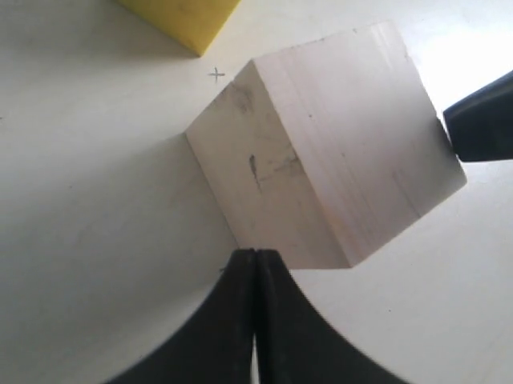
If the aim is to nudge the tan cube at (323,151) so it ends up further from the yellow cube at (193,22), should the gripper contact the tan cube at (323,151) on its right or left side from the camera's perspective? left
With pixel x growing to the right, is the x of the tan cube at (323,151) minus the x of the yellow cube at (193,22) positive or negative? positive
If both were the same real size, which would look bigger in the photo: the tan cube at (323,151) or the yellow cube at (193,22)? the tan cube
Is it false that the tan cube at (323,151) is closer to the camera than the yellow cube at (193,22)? no
